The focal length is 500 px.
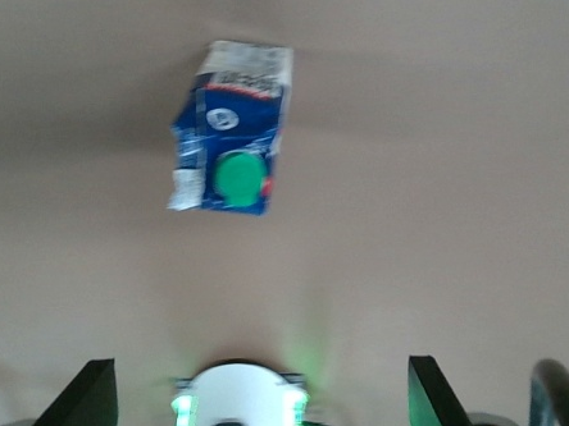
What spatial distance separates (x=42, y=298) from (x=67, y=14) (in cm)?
36.8

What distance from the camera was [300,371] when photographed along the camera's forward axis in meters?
0.720

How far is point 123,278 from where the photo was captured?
62.9 centimetres

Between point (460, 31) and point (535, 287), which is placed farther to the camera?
point (535, 287)

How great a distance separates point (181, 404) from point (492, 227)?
0.484 m

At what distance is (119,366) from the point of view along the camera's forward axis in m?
0.716

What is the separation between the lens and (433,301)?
649mm

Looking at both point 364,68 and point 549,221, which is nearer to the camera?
point 364,68

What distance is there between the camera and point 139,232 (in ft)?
1.940

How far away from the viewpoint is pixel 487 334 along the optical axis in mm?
681

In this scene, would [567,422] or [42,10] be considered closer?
[567,422]

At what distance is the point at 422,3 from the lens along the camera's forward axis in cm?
45.0

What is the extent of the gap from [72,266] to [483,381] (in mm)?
595

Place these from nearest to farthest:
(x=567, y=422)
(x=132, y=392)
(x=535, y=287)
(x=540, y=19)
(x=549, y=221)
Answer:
(x=567, y=422), (x=540, y=19), (x=549, y=221), (x=535, y=287), (x=132, y=392)

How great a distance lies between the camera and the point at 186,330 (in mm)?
678

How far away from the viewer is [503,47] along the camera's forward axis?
18.56 inches

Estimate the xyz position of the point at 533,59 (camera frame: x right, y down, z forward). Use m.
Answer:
(0.248, -0.153, 0.477)

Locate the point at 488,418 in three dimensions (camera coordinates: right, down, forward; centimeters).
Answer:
(31.4, 31.6, 76.9)

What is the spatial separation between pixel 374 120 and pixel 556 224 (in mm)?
264

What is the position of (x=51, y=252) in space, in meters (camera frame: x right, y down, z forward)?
(-0.282, 0.048, 0.608)

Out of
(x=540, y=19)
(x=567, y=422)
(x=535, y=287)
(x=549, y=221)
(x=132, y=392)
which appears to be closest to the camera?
(x=567, y=422)

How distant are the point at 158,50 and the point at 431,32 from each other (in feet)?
0.869

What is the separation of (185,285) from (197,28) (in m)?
0.320
